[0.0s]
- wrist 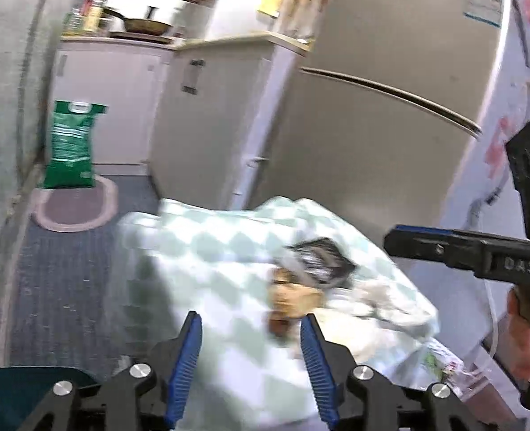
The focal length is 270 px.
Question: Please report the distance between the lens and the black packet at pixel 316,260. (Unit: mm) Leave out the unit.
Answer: 246

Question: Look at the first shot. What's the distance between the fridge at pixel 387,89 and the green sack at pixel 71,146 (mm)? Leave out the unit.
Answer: 1253

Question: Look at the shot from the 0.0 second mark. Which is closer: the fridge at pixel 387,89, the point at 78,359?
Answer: fridge at pixel 387,89

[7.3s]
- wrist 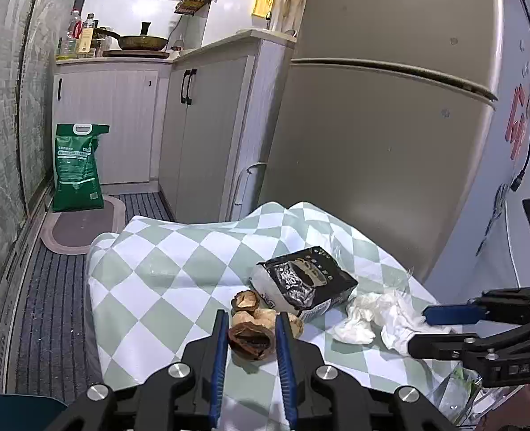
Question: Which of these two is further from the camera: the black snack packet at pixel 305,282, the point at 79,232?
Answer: point at 79,232

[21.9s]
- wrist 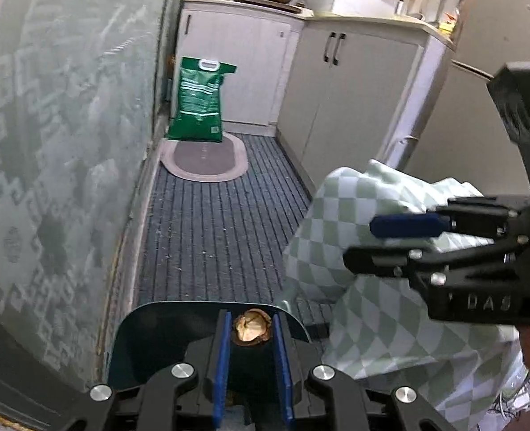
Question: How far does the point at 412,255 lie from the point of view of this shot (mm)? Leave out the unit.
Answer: 119

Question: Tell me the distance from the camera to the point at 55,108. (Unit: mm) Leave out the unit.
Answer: 195

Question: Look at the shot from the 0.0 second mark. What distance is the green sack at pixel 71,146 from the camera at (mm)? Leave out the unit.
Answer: 1008

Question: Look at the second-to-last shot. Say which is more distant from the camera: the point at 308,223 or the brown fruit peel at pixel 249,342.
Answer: point at 308,223

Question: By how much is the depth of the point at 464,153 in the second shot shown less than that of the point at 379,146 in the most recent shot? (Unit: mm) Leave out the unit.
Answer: 430

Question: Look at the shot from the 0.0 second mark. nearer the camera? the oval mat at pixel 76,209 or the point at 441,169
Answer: point at 441,169

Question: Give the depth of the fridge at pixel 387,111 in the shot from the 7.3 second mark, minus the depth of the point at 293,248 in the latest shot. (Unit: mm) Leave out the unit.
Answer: -77

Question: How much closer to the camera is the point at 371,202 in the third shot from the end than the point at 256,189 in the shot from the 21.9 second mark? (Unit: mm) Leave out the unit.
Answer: 626

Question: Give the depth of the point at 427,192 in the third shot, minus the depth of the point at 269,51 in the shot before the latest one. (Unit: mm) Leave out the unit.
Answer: -246

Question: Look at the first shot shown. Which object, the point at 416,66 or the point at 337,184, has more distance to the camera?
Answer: point at 337,184

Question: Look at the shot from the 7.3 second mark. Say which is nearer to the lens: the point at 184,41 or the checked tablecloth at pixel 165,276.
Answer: checked tablecloth at pixel 165,276

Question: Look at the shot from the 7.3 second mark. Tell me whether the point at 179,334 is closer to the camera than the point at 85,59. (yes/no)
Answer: Yes.

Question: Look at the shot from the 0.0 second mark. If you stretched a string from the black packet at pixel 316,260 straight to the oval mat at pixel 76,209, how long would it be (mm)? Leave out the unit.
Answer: 1078

